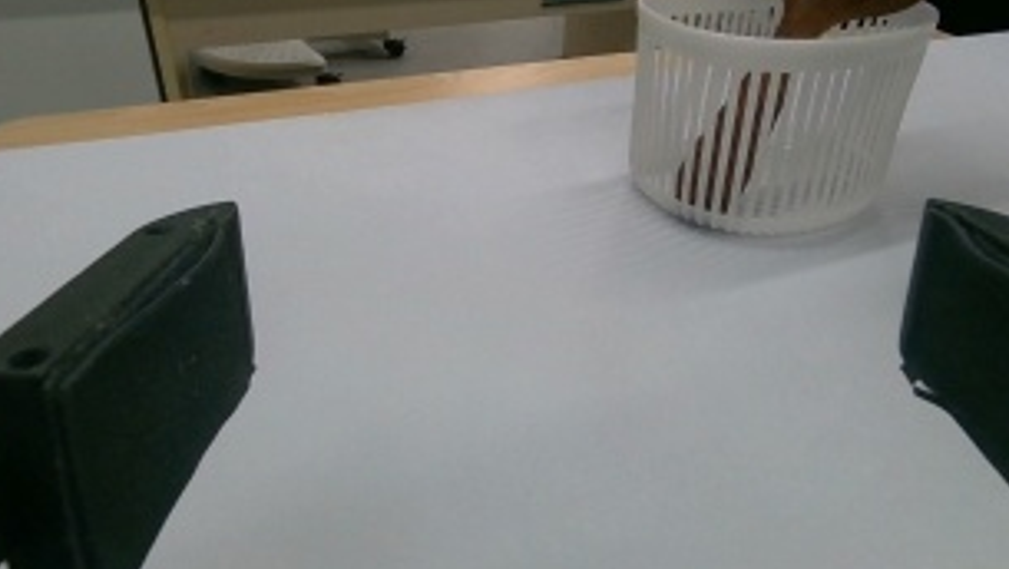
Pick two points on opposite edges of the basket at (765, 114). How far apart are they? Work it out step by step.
Actual size ≈ 12.2 cm
Edge pixels: (638, 23), (901, 112)
Apparent size = sqrt((901 - 638)^2 + (112 - 23)^2) = 278 px
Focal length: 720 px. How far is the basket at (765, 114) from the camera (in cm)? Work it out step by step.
Depth = focal length * actual size / apparent size = 720 * 12.2 / 278 = 31.6 cm
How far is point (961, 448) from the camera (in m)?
0.226
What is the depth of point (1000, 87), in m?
0.502
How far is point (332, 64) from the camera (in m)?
2.090
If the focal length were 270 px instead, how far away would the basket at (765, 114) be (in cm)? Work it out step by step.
Depth = focal length * actual size / apparent size = 270 * 12.2 / 278 = 11.8 cm
